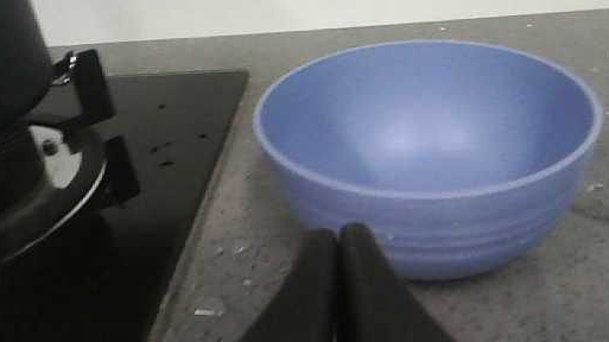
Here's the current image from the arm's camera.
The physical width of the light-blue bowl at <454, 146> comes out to 0.120 m.
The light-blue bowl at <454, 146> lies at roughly 0.327 m from the camera.
